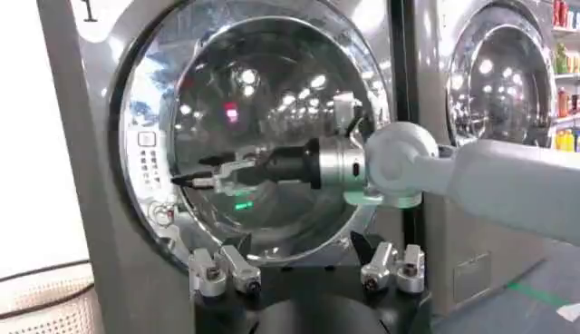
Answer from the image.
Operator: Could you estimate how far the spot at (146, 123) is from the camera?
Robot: 478 millimeters
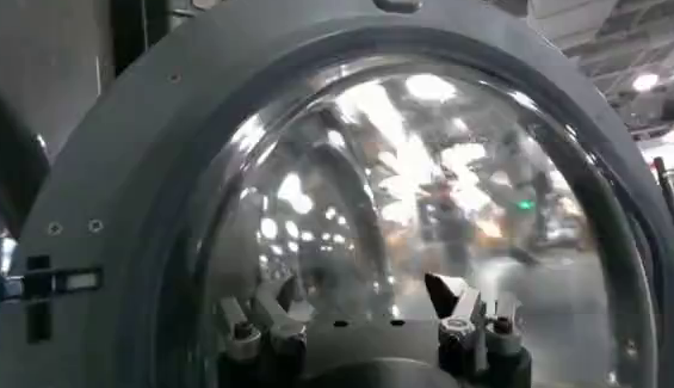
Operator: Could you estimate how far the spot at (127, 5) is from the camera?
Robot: 367 millimeters
